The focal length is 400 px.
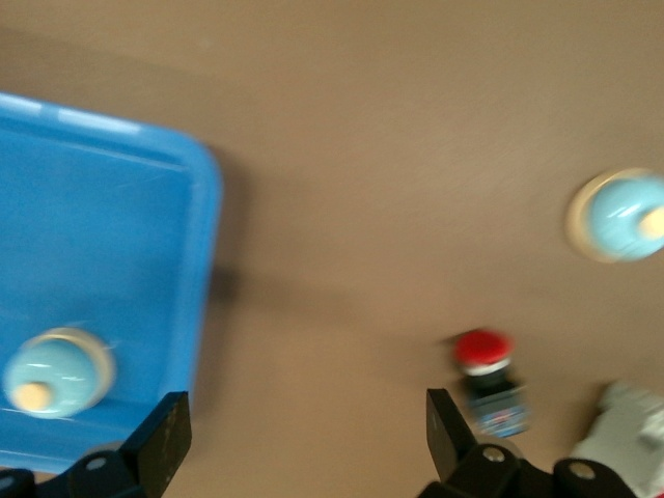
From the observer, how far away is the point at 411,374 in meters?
0.32

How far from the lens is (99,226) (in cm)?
28.8

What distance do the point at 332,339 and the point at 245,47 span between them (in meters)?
0.22

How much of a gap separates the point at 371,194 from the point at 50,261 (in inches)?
9.49

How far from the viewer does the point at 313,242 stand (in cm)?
29.8

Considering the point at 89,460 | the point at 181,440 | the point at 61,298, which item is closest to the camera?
the point at 89,460

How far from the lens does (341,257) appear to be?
0.30m

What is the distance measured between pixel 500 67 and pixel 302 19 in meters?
0.14

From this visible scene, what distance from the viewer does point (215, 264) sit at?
0.30 meters

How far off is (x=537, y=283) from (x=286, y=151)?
21.7cm

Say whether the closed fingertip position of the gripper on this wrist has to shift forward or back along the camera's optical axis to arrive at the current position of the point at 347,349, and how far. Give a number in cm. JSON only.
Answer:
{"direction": "forward", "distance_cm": 15.3}

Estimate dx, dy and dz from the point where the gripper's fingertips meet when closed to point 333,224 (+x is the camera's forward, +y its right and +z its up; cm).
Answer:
(13.2, 1.0, 7.9)

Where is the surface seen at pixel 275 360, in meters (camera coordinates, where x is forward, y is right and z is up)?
(0.316, -0.046, -0.087)

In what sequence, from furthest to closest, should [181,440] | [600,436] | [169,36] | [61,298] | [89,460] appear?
[600,436] > [61,298] > [169,36] > [181,440] > [89,460]

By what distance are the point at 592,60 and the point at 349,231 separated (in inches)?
8.24

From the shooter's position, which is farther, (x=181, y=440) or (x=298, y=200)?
(x=298, y=200)

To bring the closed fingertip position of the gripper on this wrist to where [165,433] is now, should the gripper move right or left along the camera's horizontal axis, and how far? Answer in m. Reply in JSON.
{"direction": "left", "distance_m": 0.043}

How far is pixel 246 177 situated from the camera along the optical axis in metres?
0.29

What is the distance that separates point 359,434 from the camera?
1.090ft

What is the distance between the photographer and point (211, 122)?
0.28 meters

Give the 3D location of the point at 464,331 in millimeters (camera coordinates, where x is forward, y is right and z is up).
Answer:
(317, 103, -64)

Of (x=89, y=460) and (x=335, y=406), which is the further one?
(x=335, y=406)

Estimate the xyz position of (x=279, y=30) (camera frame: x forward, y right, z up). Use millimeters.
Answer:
(268, -37, 148)

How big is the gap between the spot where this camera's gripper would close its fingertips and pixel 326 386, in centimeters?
16.6

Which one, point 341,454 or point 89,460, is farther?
point 341,454

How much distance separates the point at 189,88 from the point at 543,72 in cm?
24.7

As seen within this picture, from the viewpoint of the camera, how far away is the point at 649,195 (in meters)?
0.27
